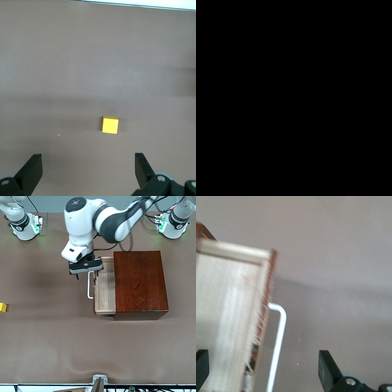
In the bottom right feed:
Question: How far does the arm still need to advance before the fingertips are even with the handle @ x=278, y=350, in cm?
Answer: 26.7 cm

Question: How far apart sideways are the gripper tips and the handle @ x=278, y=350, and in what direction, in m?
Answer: Right by 0.017 m

